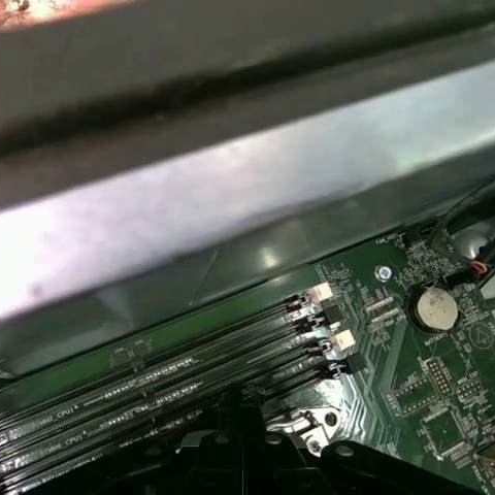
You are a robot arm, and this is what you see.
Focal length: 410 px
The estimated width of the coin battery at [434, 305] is 2.3 cm.
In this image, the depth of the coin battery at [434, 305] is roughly 18.5 cm.
